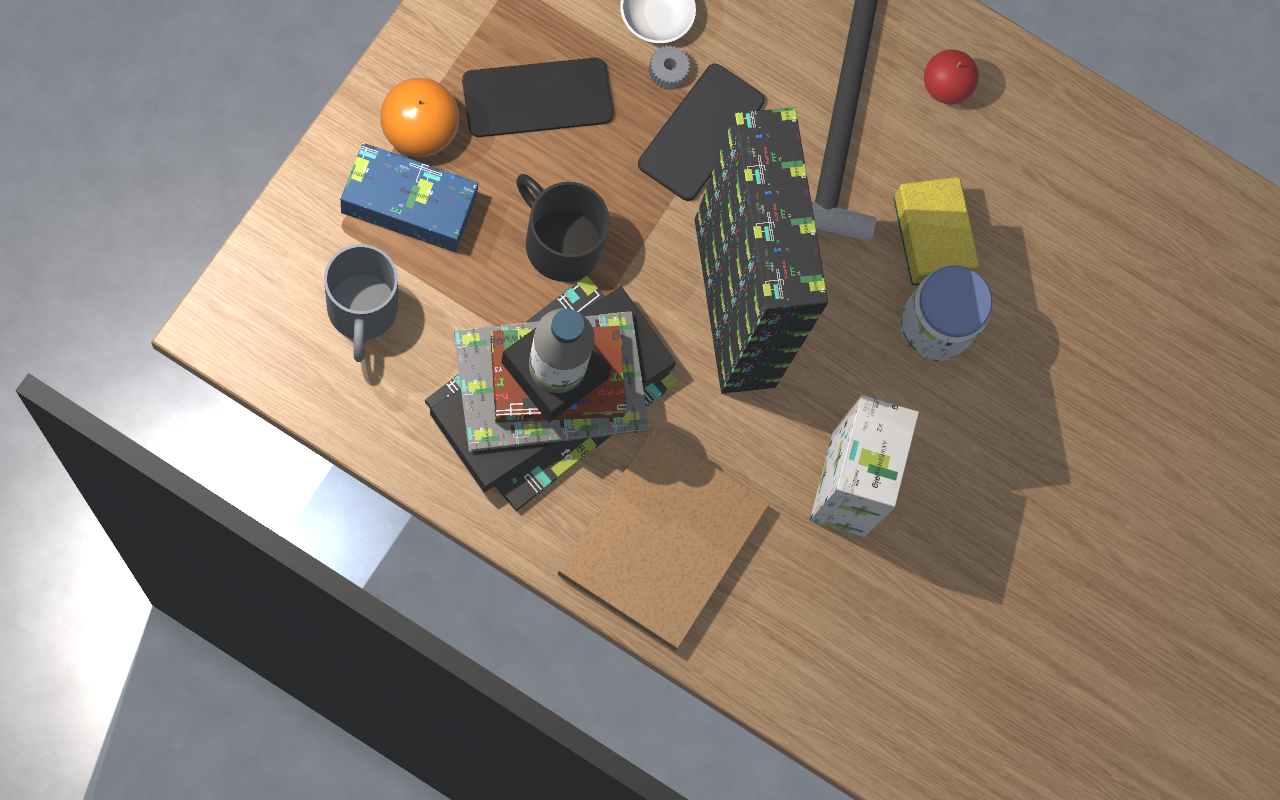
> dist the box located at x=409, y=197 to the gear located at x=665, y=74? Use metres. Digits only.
0.32
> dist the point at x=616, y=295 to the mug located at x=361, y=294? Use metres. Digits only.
0.27
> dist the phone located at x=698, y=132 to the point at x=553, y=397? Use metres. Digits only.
0.39
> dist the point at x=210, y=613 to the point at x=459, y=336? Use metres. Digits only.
0.69
